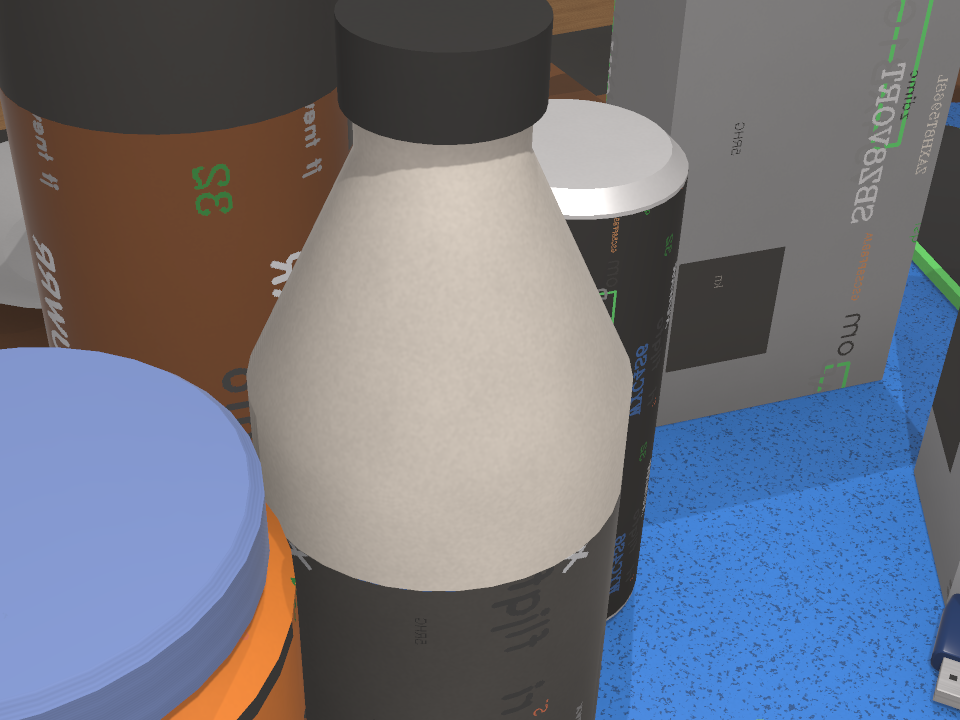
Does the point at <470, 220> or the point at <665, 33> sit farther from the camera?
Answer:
The point at <665, 33>.
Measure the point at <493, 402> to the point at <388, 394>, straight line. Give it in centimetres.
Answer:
Approximately 1.5 centimetres.
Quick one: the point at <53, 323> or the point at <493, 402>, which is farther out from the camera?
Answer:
The point at <53, 323>.
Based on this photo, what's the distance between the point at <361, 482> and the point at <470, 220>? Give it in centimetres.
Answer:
Approximately 4.1 centimetres.
